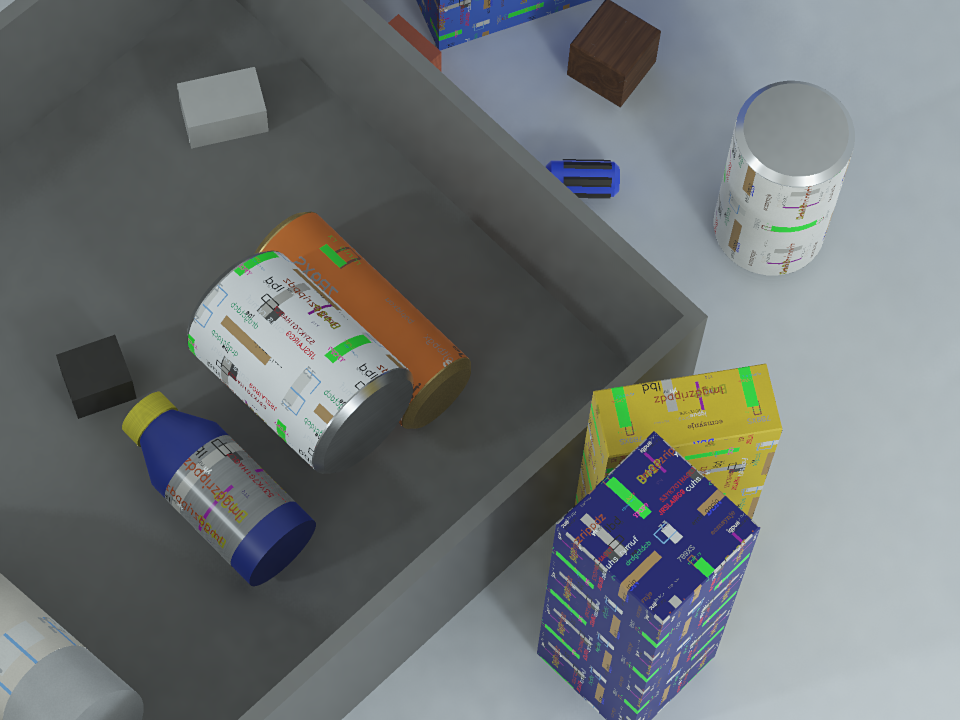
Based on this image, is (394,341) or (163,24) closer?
(394,341)

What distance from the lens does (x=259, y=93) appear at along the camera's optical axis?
1571 millimetres

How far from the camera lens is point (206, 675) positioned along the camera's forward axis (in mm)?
1456

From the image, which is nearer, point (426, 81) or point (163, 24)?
point (426, 81)

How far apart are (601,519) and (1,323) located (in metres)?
0.433

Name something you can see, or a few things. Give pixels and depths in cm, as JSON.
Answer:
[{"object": "box", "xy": [643, 582], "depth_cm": 126.5}]

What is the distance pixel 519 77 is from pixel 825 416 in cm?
28.0

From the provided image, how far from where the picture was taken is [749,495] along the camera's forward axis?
141.2 cm

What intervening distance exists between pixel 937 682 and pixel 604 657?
21.2 centimetres

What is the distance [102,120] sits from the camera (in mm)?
1590

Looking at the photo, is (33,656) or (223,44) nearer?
(33,656)

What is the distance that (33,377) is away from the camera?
4.997 ft

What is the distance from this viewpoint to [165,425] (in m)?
1.468

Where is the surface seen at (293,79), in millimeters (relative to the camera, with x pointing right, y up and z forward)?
(-112, 168, 1604)

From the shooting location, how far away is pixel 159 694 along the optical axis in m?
1.451

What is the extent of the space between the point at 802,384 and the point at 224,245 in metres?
0.345

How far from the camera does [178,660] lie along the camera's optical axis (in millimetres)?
1459

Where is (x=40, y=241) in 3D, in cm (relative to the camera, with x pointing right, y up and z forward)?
(-25.6, 6.9, 155.7)
